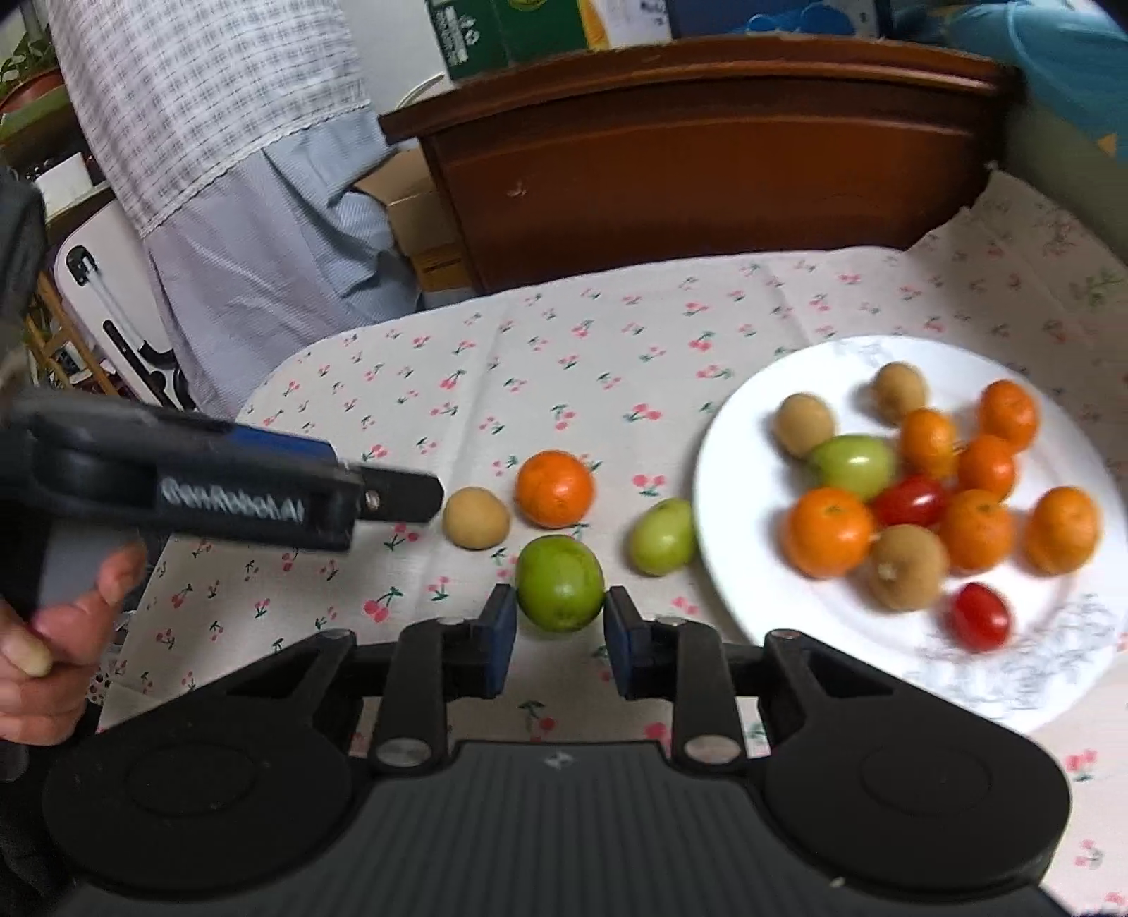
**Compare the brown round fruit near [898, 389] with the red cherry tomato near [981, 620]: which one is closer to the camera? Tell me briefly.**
Should be the red cherry tomato.

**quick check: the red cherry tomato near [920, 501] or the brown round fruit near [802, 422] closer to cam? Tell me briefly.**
Going with the red cherry tomato.

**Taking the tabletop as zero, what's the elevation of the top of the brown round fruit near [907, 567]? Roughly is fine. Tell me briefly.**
It reaches 3 centimetres.

